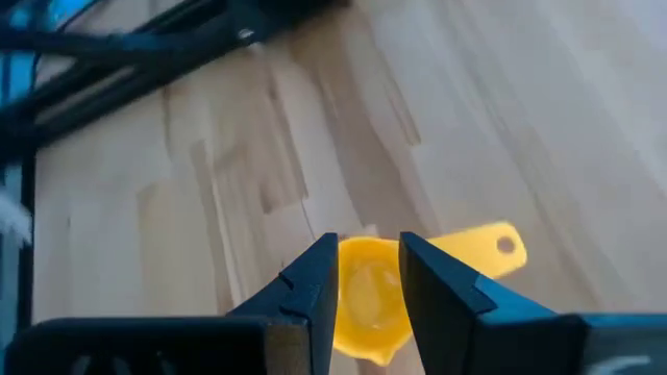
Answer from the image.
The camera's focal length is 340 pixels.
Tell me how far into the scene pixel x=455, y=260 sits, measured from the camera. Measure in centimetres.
Seen from the camera, pixel x=455, y=260 lies at a depth of 8.3 cm.

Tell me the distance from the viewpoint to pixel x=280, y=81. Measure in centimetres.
Looking through the camera, pixel x=280, y=81 is about 31.7 cm away.

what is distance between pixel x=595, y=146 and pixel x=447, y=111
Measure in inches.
Going straight from pixel x=595, y=146 to pixel x=447, y=111 covers 4.0 in.

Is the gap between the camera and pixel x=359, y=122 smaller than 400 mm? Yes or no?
yes

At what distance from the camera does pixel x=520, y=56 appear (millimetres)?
Pixel x=520, y=56 sits 255 mm from the camera.

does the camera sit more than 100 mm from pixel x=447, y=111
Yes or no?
yes

